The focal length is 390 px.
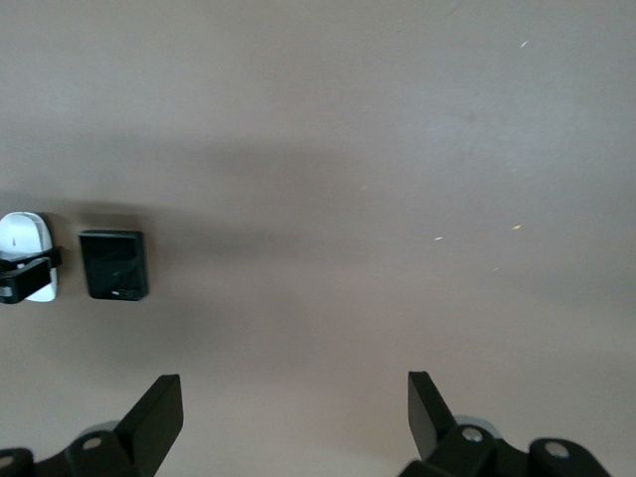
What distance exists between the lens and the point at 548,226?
403 millimetres

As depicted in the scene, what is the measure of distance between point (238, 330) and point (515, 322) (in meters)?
0.324

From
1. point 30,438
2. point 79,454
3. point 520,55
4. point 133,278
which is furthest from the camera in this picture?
point 30,438

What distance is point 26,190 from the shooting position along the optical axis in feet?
1.479

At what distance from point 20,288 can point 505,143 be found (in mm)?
522

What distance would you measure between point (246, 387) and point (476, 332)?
290 mm

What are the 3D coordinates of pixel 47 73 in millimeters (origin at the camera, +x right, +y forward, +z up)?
(-296, 412, 181)

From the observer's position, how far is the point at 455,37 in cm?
36.6

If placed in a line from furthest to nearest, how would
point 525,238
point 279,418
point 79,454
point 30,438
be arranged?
point 30,438
point 279,418
point 525,238
point 79,454

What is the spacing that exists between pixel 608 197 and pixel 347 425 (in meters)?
0.397

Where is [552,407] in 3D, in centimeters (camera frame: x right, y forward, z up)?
(27.8, 45.6, -20.1)

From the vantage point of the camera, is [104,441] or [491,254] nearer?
[104,441]

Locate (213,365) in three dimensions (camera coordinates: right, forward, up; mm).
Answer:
(-136, 488, -159)

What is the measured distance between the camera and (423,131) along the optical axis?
0.391 m

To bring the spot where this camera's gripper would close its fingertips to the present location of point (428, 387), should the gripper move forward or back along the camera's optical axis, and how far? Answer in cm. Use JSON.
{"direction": "back", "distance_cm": 3.1}

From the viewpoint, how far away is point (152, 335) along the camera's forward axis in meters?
0.486

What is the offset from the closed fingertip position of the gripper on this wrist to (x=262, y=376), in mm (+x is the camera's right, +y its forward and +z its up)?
(-62, 321, -112)

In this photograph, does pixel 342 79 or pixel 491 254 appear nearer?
pixel 342 79

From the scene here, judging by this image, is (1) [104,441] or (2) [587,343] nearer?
(1) [104,441]

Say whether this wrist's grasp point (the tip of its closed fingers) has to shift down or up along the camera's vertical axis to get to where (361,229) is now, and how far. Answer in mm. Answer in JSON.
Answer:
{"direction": "up", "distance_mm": 72}

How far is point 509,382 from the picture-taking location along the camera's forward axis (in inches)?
17.86

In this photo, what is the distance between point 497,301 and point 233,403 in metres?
0.352

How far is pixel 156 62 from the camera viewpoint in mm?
399

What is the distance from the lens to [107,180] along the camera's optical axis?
43.8 cm

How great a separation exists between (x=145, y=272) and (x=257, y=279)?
0.442 feet

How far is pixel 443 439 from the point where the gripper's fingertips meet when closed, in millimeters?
74

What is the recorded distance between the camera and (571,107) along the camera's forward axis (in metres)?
0.372
